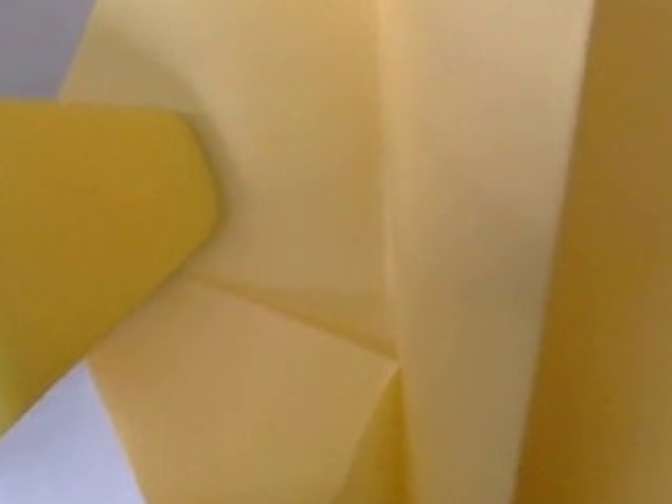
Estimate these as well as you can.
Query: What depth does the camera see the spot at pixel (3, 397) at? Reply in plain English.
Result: The distance between the camera and the spot at pixel (3, 397) comes out to 7.7 centimeters.
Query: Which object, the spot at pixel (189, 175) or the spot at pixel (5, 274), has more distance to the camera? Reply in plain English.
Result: Comparing the spot at pixel (5, 274) and the spot at pixel (189, 175), the more distant object is the spot at pixel (189, 175).
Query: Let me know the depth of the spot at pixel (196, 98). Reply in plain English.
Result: From the viewpoint of this photo, the spot at pixel (196, 98) is 10.4 centimeters away.
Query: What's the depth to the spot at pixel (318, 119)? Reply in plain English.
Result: From the lens, the spot at pixel (318, 119) is about 10.4 centimeters away.
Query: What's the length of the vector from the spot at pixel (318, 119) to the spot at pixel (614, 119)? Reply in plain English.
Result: The estimated distance from the spot at pixel (614, 119) to the spot at pixel (318, 119) is 3.5 centimeters.
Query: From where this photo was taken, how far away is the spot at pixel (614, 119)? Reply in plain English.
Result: The range from the camera to the spot at pixel (614, 119) is 8.9 centimeters.
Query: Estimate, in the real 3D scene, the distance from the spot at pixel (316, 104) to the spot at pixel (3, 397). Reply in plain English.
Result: A string stretched from the spot at pixel (316, 104) to the spot at pixel (3, 397) would measure 5.1 centimeters.
